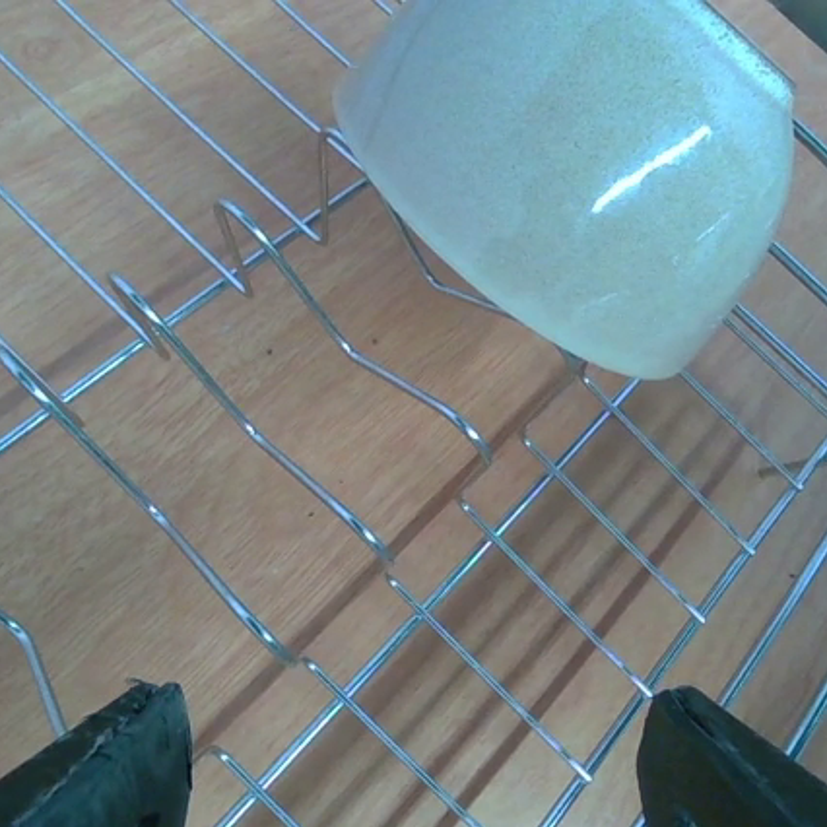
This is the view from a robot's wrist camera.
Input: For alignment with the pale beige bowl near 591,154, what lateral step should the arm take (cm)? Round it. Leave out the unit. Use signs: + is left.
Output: -3
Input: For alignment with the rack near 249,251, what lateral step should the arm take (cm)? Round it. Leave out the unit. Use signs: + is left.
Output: +6
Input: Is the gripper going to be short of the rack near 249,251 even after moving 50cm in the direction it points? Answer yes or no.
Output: no
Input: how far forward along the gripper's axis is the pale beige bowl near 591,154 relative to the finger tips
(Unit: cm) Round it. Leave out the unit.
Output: 9
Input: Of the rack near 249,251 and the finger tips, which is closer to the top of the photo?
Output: the rack near 249,251
